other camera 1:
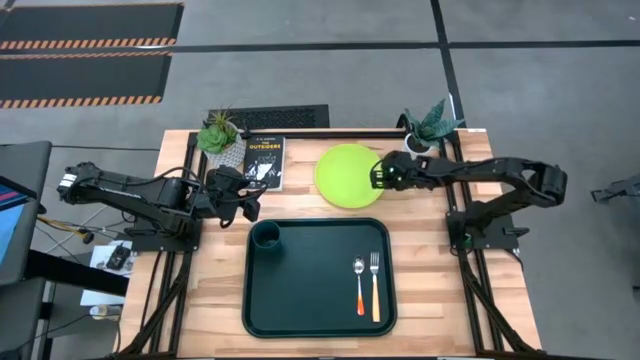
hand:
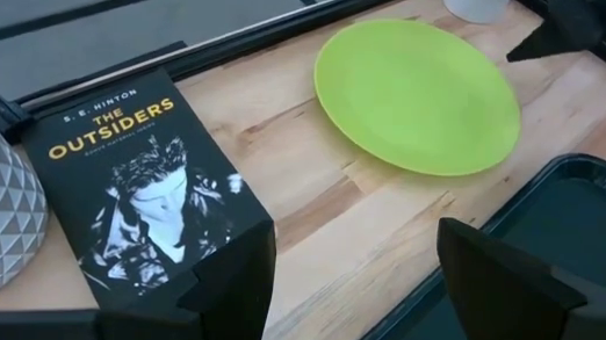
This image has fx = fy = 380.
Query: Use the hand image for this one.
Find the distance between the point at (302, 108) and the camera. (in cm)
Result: The range from the camera to the point at (302, 108) is 43.1 cm.
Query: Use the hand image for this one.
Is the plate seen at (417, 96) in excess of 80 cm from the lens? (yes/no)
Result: No.
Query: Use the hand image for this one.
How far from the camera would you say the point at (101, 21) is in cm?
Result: The distance from the camera to the point at (101, 21) is 192.7 cm.
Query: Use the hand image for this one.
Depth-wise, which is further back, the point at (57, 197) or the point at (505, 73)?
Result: Between the point at (57, 197) and the point at (505, 73), the object deeper in the scene is the point at (505, 73).
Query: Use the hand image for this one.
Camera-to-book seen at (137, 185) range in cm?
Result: The estimated depth of the book seen at (137, 185) from the camera is 33.8 cm.
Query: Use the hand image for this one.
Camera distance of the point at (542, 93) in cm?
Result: The camera is separated from the point at (542, 93) by 50.5 cm.
